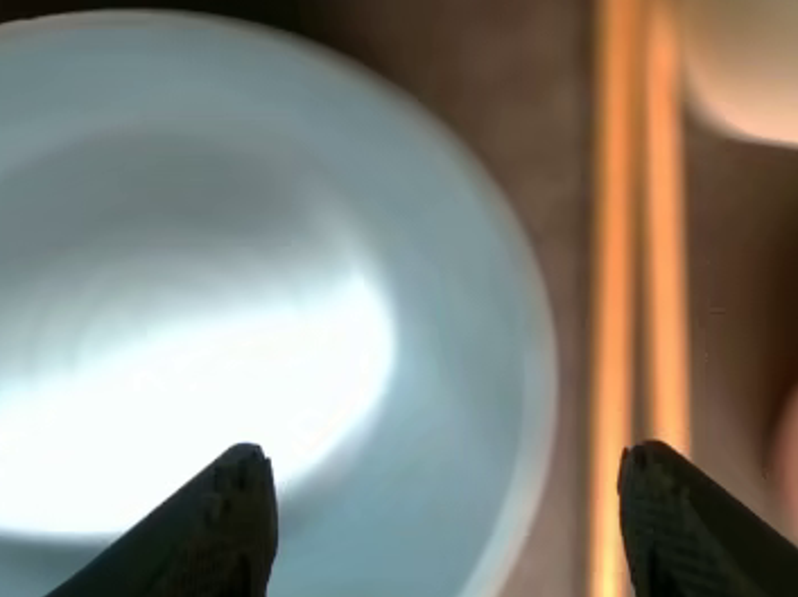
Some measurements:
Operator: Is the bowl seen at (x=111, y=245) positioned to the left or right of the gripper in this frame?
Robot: Going by the photo, left.
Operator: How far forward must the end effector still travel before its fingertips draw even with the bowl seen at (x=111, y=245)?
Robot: About 2.2 in along the axis.
